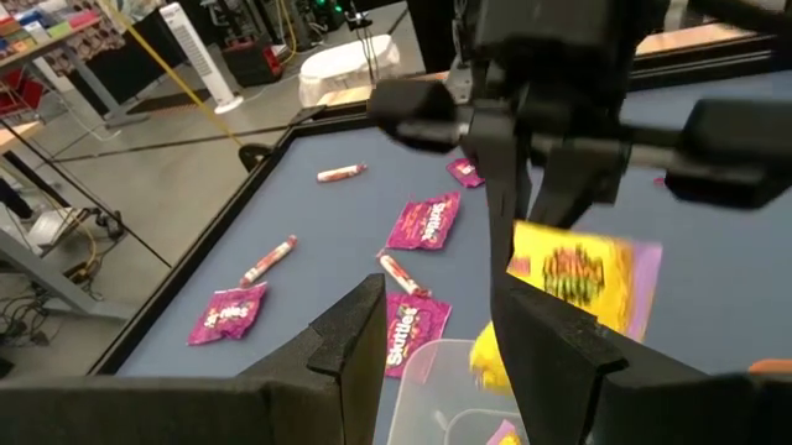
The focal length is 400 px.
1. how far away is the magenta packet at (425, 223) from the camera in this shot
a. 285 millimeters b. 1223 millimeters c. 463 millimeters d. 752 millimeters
c
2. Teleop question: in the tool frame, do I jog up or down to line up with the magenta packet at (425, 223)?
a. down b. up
a
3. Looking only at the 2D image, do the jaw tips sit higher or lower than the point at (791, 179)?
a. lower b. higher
a
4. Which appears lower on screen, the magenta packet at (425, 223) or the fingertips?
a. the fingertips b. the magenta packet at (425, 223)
a
